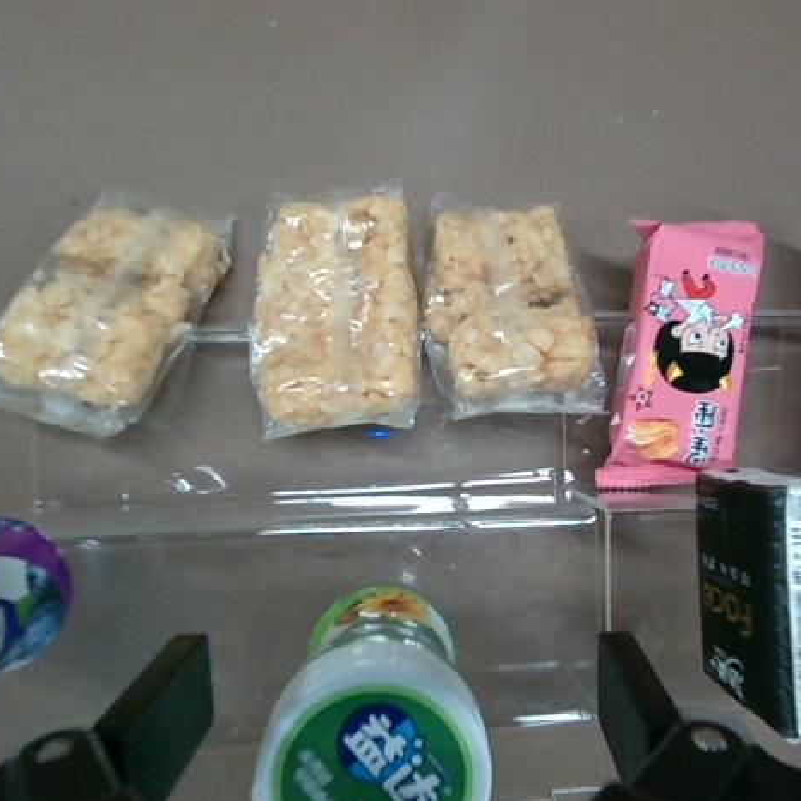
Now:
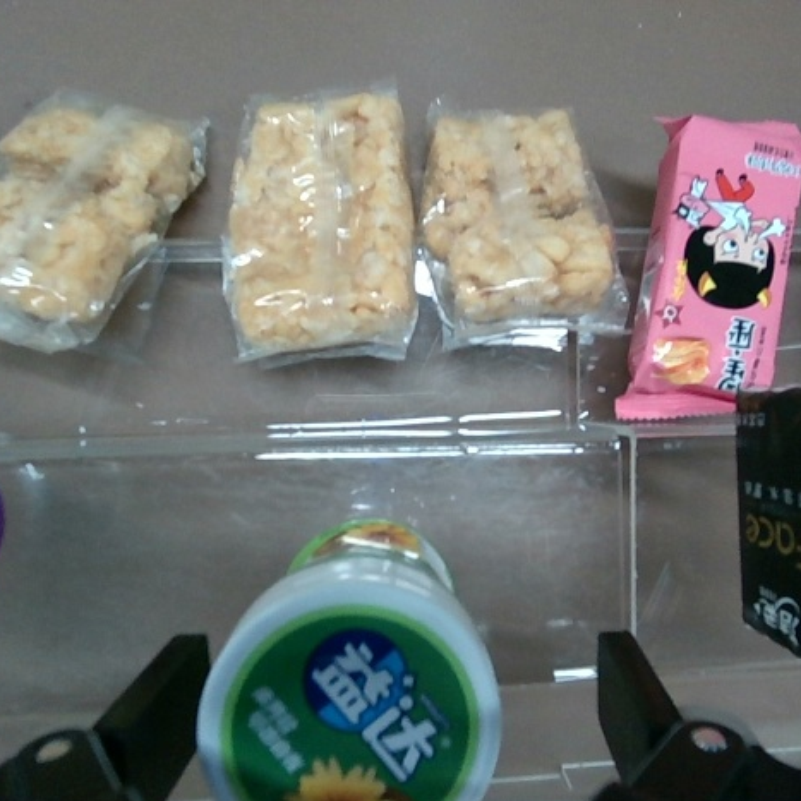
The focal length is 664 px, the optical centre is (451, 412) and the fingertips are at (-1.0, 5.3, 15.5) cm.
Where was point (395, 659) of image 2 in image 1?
[408, 726]
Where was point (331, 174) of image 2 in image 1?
[345, 269]
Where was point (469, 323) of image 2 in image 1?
[466, 403]
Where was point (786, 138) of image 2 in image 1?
[745, 239]
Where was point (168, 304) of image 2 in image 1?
[198, 379]
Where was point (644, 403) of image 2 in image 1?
[621, 474]
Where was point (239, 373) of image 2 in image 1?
[264, 445]
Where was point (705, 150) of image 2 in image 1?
[673, 253]
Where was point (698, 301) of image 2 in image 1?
[667, 386]
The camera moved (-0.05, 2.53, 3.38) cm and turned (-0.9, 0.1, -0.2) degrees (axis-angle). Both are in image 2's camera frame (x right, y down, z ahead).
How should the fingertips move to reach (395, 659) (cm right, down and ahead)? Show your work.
In image 1: (408, 726)
Lens distortion: small
With the camera's turn undone = (408, 726) rotated by (0.9, -0.1, 0.2) degrees = (406, 713)
Shift in y = 713 − 659 = 54 px
Pixels from centre = 713 − 412 = 301 px
Depth = (focal length × move down − pixels from centre × move ahead) ÷ shift = (664 × 2.53 − 301 × 3.38) ÷ 54 = (1679.92 − 1017.38) ÷ 54 = 662.54 ÷ 54 = 12.3 cm
Right of the camera = (x − centre x) × depth ÷ focal length = (395 − 451) × 12.3 ÷ 664 = -1.0 cm
Down from the camera = (y − centre y) × depth ÷ focal length = (659 − 412) × 12.3 ÷ 664 = 4.6 cm
Offset = (right, down, depth) − fingertips = (-1.0, 4.6, 12.3) − (-1.0, 5.3, 15.5) = (0.0, -0.7, -3.2) cm
Is that point where the fingertips would close? maybe
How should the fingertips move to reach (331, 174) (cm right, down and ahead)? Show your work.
In image 1: (345, 269)
Lens distortion: small
With the camera's turn undone = (345, 269) rotated by (0.9, -0.1, 0.2) degrees = (344, 258)
Shift in y = 258 − 174 = 84 px
Pixels from centre = 258 − 412 = -154 px
Depth = (focal length × move down − pixels from centre × move ahead) ÷ shift = (664 × 2.53 − (-154) × 3.38) ÷ 84 = (1679.92 − (-520.52)) ÷ 84 = 2200.44 ÷ 84 = 26.2 cm
Right of the camera = (x − centre x) × depth ÷ focal length = (331 − 451) × 26.2 ÷ 664 = -4.7 cm
Down from the camera = (y − centre y) × depth ÷ focal length = (174 − 412) × 26.2 ÷ 664 = -9.4 cm
Offset = (right, down, depth) − fingertips = (-4.7, -9.4, 26.2) − (-1.0, 5.3, 15.5) = (-3.7, -14.7, 10.7) cm
Is that point where the fingertips would close? no
